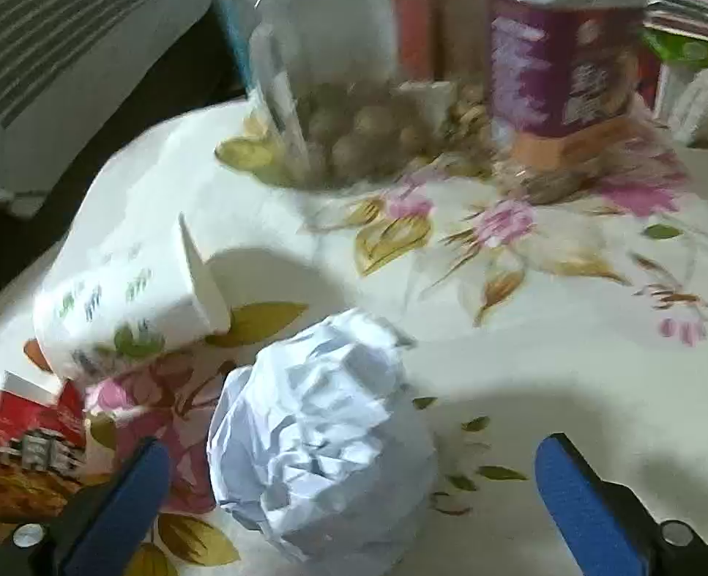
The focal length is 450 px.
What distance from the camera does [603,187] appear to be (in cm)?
23.9

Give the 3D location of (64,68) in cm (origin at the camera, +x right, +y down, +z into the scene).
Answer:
(-39.2, -30.5, 46.9)

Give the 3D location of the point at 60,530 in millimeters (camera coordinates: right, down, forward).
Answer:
(-58, 46, 65)

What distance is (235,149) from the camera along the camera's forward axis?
12.13 inches

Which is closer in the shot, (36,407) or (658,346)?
(36,407)

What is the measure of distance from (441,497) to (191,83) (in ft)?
2.922

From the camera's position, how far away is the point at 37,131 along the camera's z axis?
1.457 feet

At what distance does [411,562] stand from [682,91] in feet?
2.888

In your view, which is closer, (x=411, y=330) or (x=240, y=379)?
(x=240, y=379)

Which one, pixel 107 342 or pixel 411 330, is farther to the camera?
pixel 411 330

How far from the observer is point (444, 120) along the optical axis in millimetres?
272

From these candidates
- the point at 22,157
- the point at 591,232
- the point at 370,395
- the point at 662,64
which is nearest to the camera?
the point at 370,395

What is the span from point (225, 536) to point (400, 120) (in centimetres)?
24.5

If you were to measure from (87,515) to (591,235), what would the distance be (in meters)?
0.243

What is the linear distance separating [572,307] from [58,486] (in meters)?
0.232

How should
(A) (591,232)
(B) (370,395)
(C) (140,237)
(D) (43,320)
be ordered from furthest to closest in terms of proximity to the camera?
(C) (140,237) → (A) (591,232) → (D) (43,320) → (B) (370,395)

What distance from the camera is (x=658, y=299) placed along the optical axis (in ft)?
0.611

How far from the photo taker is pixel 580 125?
0.204 metres

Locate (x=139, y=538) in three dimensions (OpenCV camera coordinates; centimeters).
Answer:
(-5.1, 5.8, 8.6)

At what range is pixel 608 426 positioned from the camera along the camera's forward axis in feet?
0.513

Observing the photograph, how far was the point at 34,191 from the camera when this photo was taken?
445mm

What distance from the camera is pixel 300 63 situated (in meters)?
0.209

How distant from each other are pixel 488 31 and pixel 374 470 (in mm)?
201
